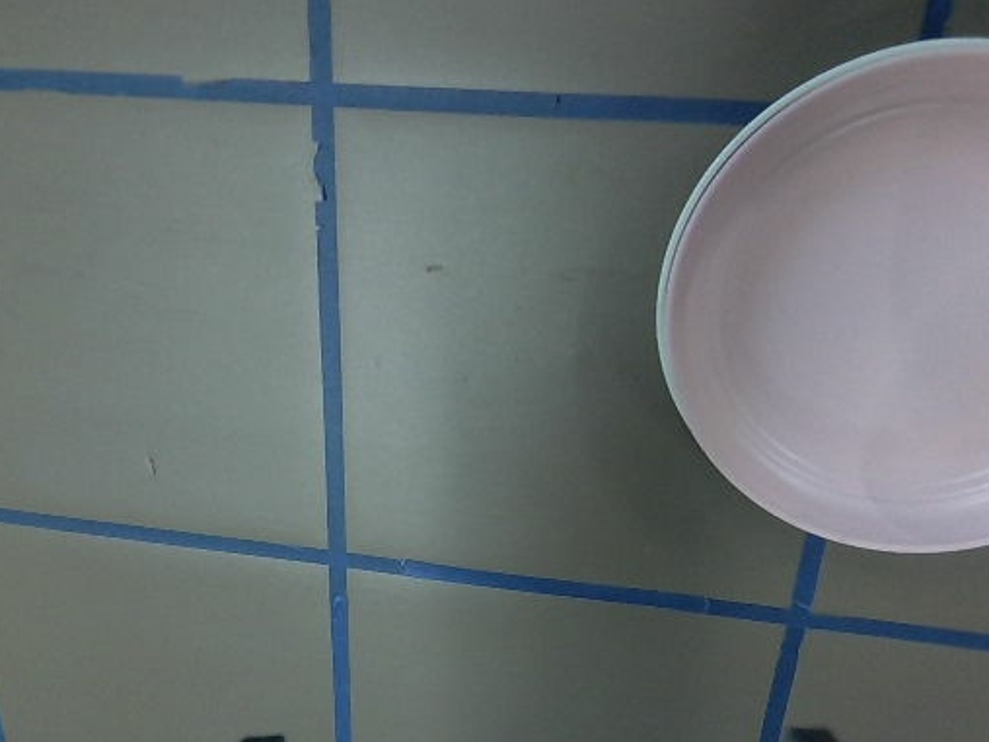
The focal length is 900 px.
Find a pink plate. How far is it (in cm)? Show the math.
Location: (869, 289)
Edges: (868, 57), (868, 546)
Span in the image = 546 - 57 = 489 px
Physical span: about 19.8 cm
Distance from the camera = focal length * physical span / span in the image = 900 * 19.8 / 489 = 36.4 cm
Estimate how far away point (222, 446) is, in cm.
47.7
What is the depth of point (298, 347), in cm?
44.4
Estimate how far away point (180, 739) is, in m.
0.57
